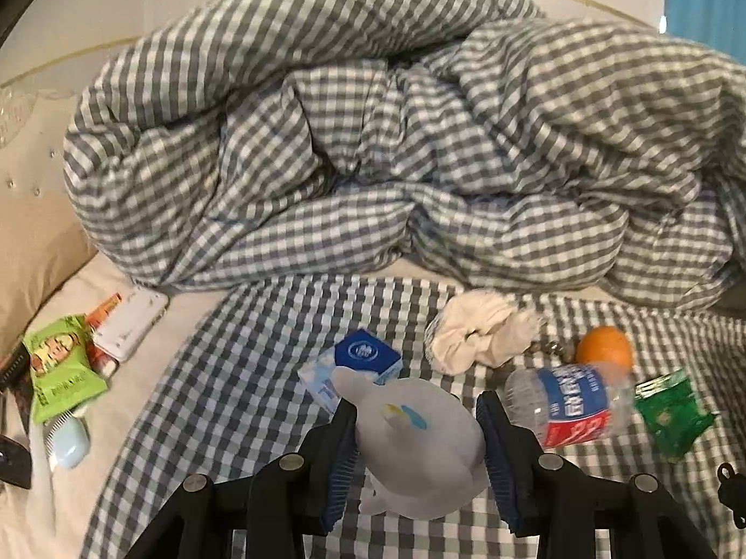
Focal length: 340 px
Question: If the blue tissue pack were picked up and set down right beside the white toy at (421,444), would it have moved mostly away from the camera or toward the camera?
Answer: toward the camera

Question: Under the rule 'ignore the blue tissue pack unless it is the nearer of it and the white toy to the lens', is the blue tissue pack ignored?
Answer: yes

